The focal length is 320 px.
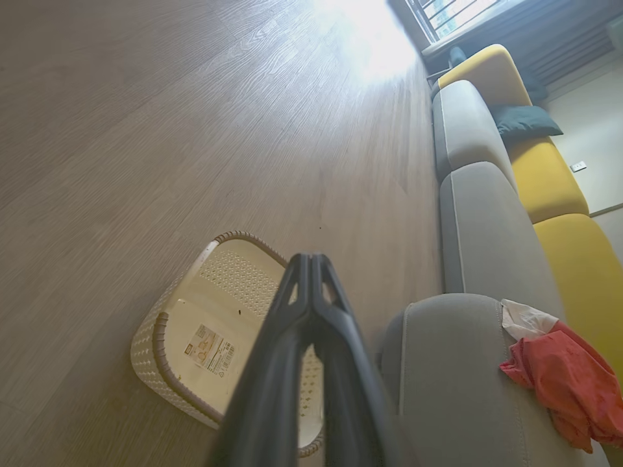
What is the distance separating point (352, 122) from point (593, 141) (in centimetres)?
222.3

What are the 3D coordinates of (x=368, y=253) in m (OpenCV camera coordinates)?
(0.179, 0.062, 1.003)

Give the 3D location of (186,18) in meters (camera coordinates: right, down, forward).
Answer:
(-0.313, -0.538, 0.765)

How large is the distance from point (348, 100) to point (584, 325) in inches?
55.31

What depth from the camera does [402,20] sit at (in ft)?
9.809

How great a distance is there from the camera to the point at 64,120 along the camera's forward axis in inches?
19.04

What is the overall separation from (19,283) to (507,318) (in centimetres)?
83.5

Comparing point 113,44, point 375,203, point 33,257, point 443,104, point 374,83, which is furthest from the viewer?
point 443,104

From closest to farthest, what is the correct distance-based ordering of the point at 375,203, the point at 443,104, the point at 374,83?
the point at 375,203
the point at 374,83
the point at 443,104

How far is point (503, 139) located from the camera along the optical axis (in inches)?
89.02

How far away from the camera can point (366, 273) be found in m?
0.951

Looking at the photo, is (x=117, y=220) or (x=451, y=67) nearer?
(x=117, y=220)

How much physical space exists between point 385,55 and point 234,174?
1.829 m

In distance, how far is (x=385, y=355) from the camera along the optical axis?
2.571 ft

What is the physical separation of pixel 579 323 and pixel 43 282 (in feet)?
5.891

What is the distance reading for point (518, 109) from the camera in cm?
236.9

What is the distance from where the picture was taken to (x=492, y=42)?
2956 mm

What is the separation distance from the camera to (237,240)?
46.8cm

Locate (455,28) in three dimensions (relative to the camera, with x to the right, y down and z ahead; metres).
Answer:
(1.485, -2.124, 3.117)

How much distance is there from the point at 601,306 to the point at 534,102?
232.5 cm

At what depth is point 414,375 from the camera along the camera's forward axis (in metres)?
0.684

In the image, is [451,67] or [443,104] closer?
[443,104]

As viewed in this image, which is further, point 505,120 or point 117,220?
point 505,120
